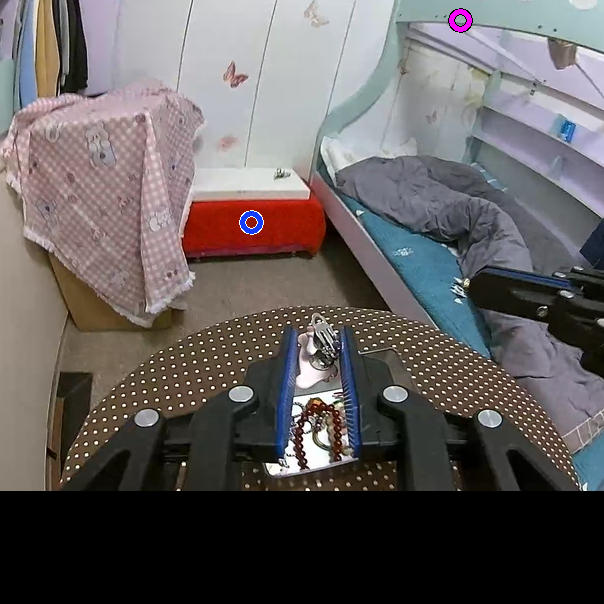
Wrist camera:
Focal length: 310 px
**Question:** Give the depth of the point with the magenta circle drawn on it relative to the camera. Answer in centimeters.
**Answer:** About 89.6 cm from the camera.

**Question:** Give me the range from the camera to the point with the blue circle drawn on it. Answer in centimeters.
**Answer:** It's 142.4 cm away.

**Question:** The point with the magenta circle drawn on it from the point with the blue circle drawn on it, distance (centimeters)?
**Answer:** Looks like 130.6 cm.

